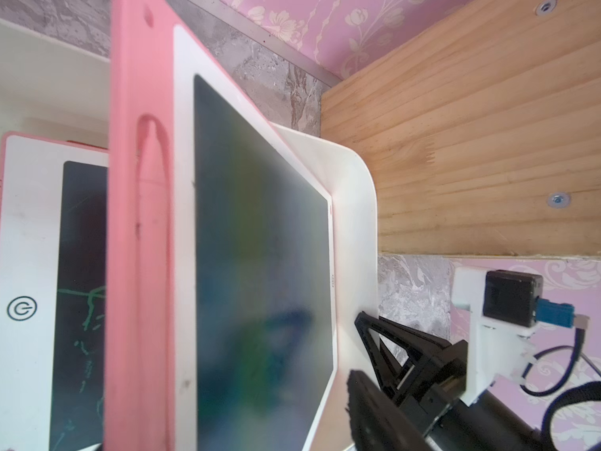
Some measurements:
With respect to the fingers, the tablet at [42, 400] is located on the left.
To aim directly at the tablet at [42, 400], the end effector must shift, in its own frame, down.
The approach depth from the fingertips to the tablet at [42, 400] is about 41mm.
